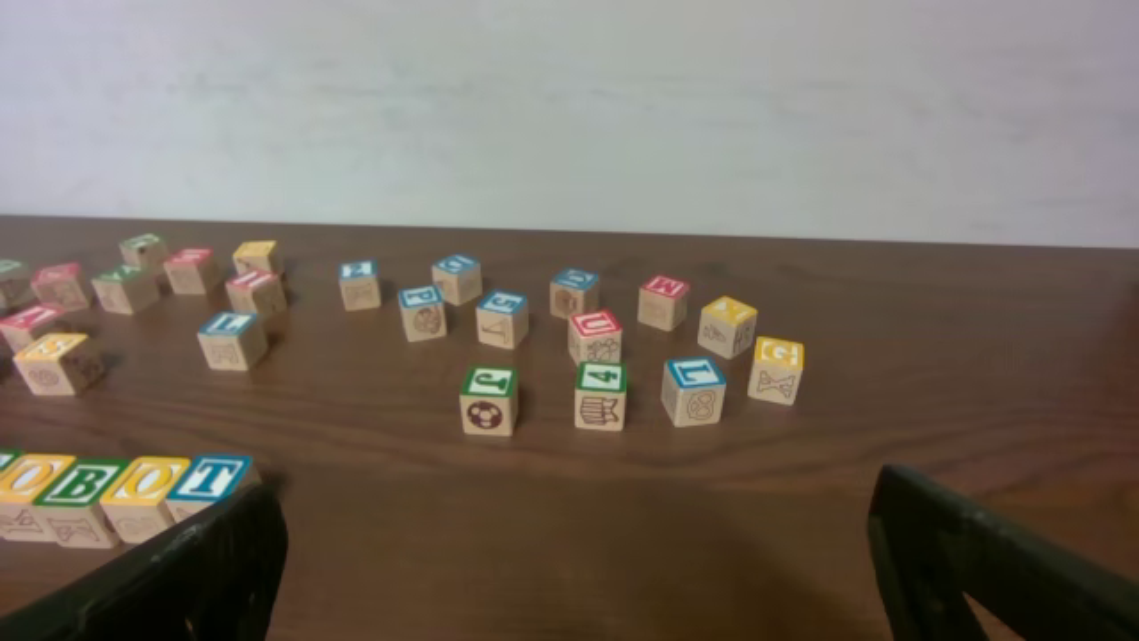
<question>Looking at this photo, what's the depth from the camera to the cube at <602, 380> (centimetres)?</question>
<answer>35.3</answer>
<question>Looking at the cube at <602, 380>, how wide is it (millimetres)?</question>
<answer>30</answer>
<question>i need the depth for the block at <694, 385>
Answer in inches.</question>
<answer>13.7</answer>
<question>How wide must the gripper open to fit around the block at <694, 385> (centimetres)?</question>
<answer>3.8</answer>
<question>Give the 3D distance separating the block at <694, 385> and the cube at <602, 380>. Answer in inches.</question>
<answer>2.2</answer>
